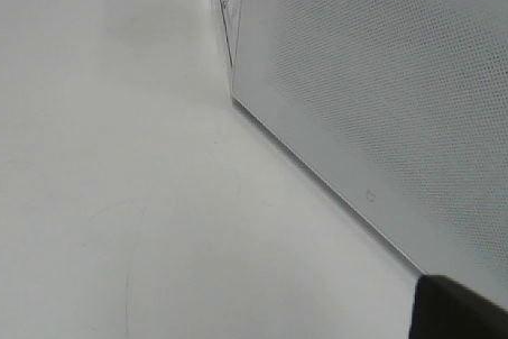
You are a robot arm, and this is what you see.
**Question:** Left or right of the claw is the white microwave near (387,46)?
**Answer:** right

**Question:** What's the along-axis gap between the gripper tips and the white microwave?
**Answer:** 246 millimeters

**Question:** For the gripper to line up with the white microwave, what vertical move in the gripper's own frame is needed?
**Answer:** up: 23 millimeters

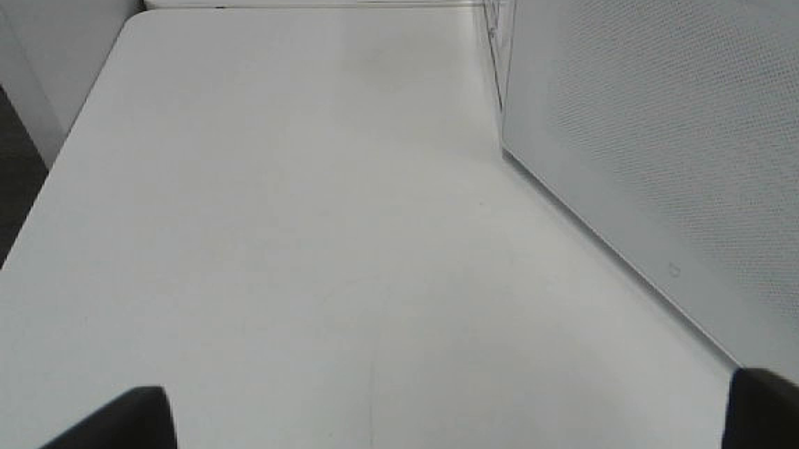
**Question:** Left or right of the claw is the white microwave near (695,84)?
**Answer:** right

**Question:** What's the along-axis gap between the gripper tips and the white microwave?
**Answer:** 246 millimeters

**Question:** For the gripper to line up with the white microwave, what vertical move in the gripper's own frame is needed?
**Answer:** up: 23 millimeters

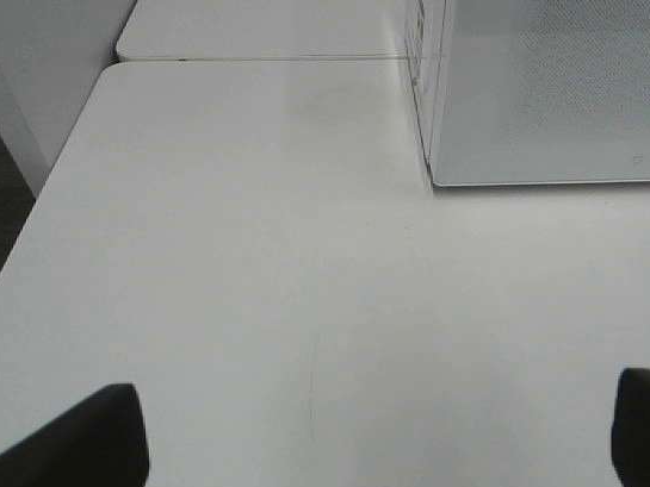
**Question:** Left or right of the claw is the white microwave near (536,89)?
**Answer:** right

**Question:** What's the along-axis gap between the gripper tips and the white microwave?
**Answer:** 363 millimeters

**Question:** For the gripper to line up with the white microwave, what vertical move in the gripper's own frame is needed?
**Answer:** up: 34 millimeters

